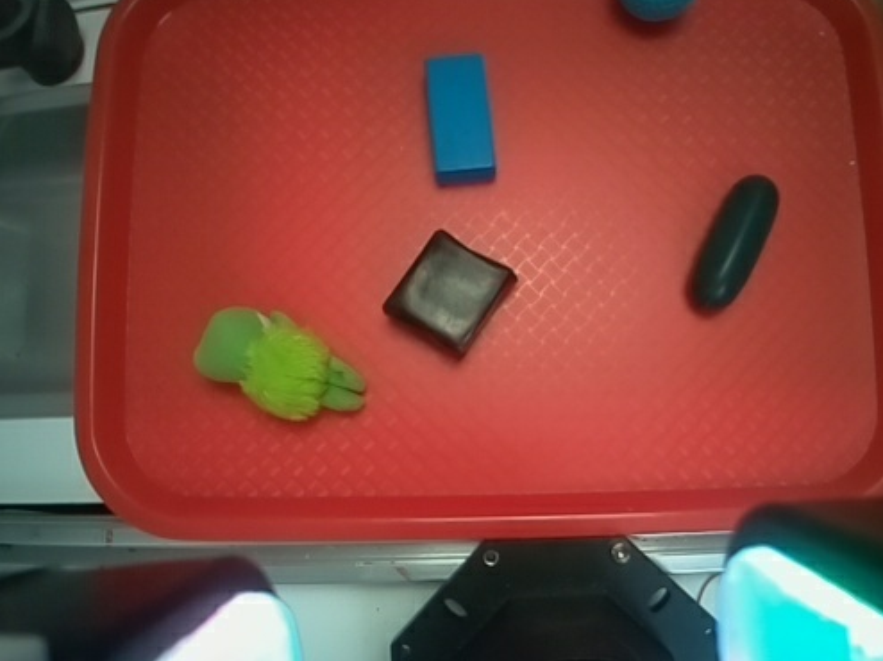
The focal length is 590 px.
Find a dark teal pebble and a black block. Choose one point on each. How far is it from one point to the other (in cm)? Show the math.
Dark teal pebble: at (731, 245), depth ~ 27.1 cm
Black block: at (449, 292), depth ~ 26.3 cm
Offset across the image ~ 13.2 cm
Depth offset = 27.1 - 26.3 = 0.8 cm
Distance = sqrt(offset across the image**2 + depth offset**2) = sqrt(13.2**2 + 0.8**2) = 13.2 cm
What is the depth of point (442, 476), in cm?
27.7
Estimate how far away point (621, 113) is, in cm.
29.3
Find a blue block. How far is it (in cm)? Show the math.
Location: (458, 120)
Edge pixels: (455, 54), (465, 182)
Apparent size = sqrt((465 - 455)**2 + (182 - 54)**2) = 128 px
True size ~ 6.3 cm
Distance from the camera = focal length * true size / apparent size = 590 * 6.3 / 128 = 29.0 cm
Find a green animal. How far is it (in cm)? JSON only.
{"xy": [270, 363], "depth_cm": 24.4}
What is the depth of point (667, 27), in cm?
29.7
